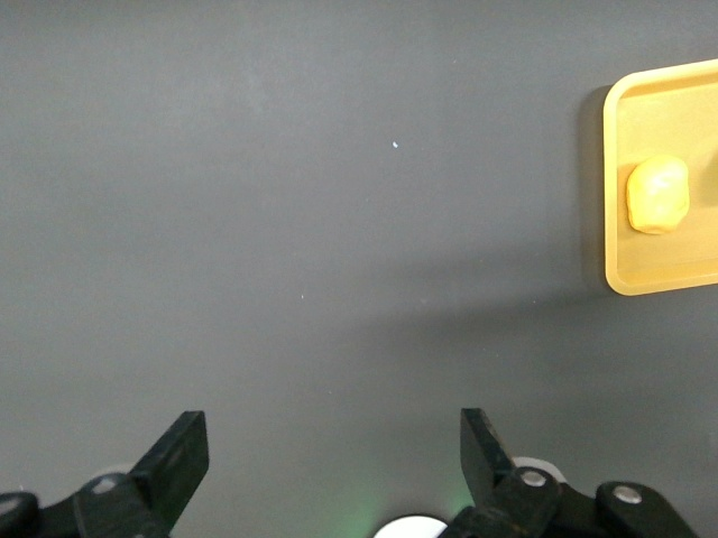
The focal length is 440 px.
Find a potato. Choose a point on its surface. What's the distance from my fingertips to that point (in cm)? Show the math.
Where the fingertips would meet: at (335, 438), depth ≈ 16.4 cm
Potato: at (657, 193), depth ≈ 50.1 cm
Forward = object depth - fingertip depth = 50.1 - 16.4 = 33.7 cm
Right of the fingertips ≈ 35.4 cm
Down from the fingertips ≈ -15.6 cm
Distance = √(forward² + right² + down²) = √(33.7² + 35.4² + (-15.6)²) = 51.3 cm
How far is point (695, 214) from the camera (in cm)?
54.9
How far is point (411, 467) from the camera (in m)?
0.65
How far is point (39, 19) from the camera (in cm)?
49.3
